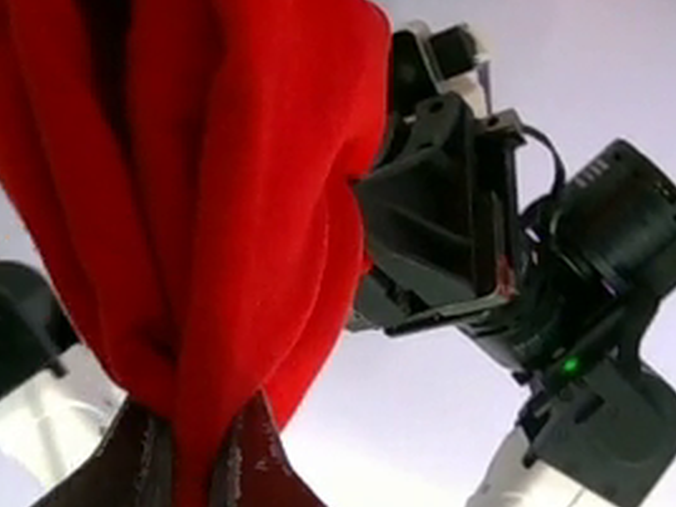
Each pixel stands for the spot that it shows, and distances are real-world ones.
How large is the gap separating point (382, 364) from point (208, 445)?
0.723 m

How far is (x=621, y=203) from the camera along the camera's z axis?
488 millimetres

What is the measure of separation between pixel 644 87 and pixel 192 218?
29.52 inches

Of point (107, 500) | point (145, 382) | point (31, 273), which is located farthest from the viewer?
point (31, 273)

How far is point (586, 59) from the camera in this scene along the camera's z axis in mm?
812

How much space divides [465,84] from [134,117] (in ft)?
1.232

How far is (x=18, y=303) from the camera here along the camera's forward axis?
0.507 metres

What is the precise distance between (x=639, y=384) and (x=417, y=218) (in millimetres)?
156

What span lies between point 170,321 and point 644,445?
0.409 m

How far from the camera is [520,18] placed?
2.649 ft

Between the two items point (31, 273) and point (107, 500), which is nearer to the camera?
point (107, 500)

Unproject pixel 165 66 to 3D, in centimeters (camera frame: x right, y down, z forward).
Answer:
(-2.2, -2.4, 12.7)

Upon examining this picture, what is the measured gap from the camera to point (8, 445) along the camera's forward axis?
19.90 inches

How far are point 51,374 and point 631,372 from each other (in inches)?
11.52

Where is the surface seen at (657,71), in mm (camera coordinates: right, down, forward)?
(253, -144, 815)

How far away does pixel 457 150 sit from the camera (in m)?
0.434

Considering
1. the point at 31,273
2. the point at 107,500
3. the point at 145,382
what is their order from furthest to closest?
the point at 31,273, the point at 145,382, the point at 107,500

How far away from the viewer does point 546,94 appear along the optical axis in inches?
32.05

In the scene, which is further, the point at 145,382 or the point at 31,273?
the point at 31,273

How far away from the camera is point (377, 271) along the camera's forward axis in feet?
1.310

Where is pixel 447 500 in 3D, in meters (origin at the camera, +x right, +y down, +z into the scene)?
(0.092, 0.209, 0.842)

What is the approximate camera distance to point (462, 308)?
41.6 cm
